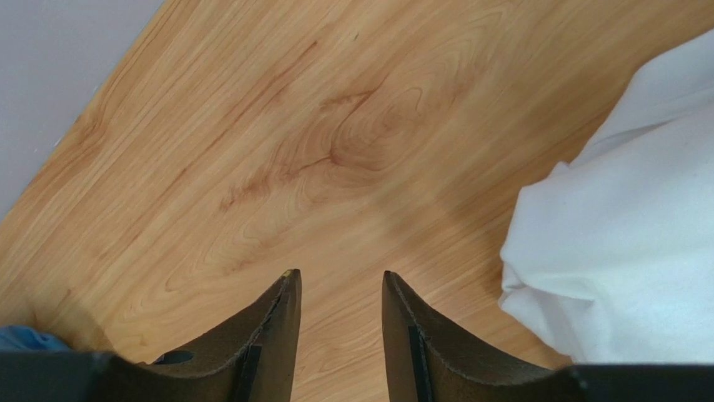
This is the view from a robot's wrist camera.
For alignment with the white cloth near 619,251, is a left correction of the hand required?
no

